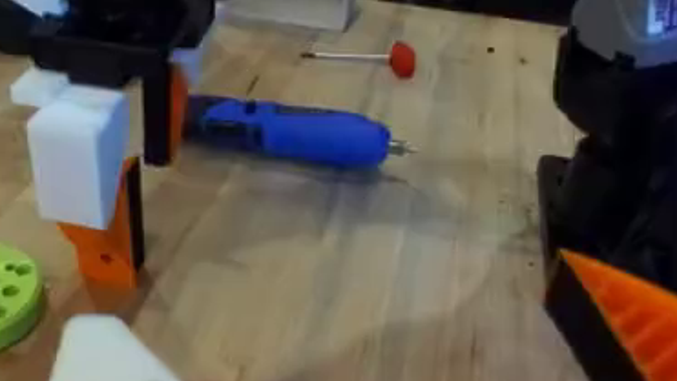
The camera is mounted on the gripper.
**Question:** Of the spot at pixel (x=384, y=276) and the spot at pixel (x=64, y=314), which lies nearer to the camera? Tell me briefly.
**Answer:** The spot at pixel (x=64, y=314).

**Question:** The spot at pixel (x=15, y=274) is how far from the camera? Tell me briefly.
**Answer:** Depth: 37 centimetres.

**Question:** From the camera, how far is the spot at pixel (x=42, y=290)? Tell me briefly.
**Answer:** Close to 38 centimetres.

